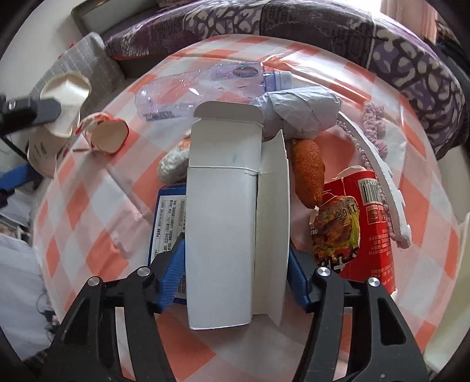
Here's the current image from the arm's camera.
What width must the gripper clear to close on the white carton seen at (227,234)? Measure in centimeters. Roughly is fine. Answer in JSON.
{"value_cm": 6}

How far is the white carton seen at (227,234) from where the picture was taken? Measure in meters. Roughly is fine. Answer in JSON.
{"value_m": 0.11}

